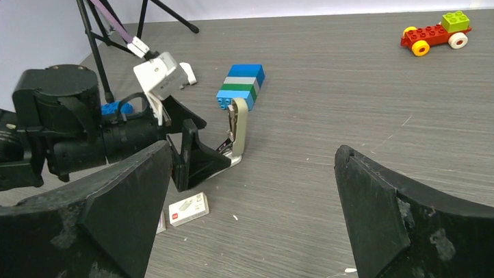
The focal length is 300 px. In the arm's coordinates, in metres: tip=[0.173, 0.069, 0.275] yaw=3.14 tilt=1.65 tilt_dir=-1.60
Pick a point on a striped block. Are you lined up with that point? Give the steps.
Striped block: at (244, 79)
Spot straight below the gripper: below the picture
Offset right in the picture ~ -0.083 m
Offset up in the picture ~ 0.353 m
Picture right, in the arm's axes = (cos(yaw), sin(yaw)) = (cos(3.14), sin(3.14)) = (-1.000, 0.002)
Picture up, in the arm's axes = (-sin(yaw), cos(yaw)) = (-0.002, -1.000)
Move = offset right * picture right + offset up * picture up = -0.083 * (-1.000, 0.002) + 0.353 * (-0.002, -1.000) = (0.082, -0.353) m
Target = tip + move = (0.173, 0.069) + (0.082, -0.353) = (0.255, -0.284) m
Length of the move = sqrt(0.082**2 + (-0.353)**2) = 0.362 m
Lined up (within 0.02 m)? 0.362 >= 0.02, so no
